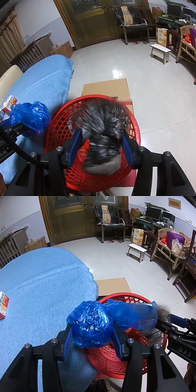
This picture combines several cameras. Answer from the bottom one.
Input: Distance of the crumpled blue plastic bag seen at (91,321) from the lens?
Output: 92 mm
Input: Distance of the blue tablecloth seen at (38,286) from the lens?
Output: 229 mm
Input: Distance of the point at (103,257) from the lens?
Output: 1424 mm
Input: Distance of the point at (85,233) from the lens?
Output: 2077 mm
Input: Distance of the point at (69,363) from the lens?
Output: 119 mm
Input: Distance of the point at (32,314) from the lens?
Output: 174 mm
